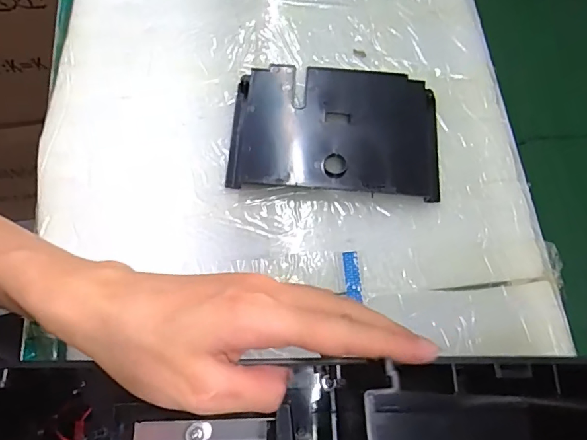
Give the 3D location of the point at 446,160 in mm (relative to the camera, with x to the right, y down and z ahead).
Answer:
(139, -54, 400)

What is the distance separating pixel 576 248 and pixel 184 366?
378 mm

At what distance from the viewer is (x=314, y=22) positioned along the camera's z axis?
44.7cm

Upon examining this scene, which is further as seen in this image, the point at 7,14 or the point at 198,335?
the point at 7,14

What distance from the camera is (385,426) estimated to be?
0.318 metres

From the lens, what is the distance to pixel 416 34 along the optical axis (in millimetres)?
447

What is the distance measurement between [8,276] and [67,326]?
0.050m

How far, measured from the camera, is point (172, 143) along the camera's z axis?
0.399 metres

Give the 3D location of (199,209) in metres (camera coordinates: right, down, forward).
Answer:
(-0.080, -0.009, 0.377)

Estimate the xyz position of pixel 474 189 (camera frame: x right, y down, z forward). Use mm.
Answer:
(160, -27, 390)

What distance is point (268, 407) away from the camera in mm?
201

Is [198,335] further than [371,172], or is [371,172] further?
[371,172]

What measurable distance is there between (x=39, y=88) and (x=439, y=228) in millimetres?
624

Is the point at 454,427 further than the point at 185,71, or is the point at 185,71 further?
the point at 185,71

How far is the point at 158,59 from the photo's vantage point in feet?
1.425

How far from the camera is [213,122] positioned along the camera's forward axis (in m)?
0.407

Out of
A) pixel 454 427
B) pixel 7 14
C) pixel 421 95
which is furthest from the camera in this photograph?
pixel 7 14

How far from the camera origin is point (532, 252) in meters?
0.377

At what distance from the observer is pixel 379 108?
40.0 cm

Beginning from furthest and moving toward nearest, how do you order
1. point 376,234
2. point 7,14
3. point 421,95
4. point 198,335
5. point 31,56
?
point 31,56 → point 7,14 → point 421,95 → point 376,234 → point 198,335

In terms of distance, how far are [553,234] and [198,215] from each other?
32.3 cm

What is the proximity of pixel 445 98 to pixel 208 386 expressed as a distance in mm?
353

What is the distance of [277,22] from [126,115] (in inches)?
6.88
